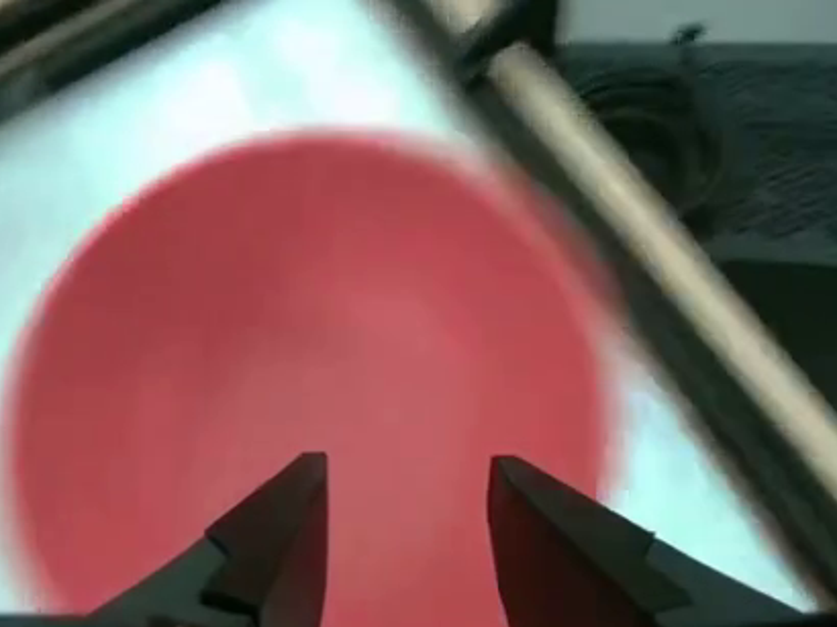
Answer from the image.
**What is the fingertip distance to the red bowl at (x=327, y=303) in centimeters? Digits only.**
11.8

